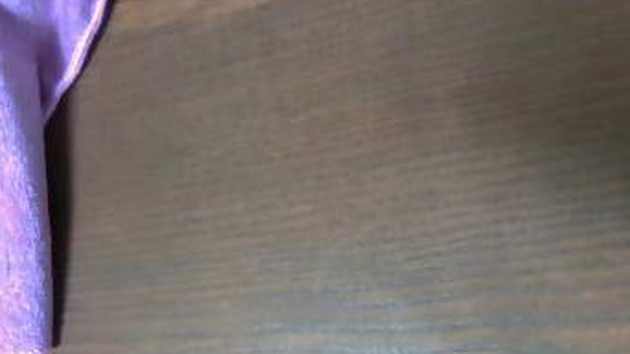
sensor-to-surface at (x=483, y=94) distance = 10 in
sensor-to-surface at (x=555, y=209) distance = 9 in
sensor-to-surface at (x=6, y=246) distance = 12 in
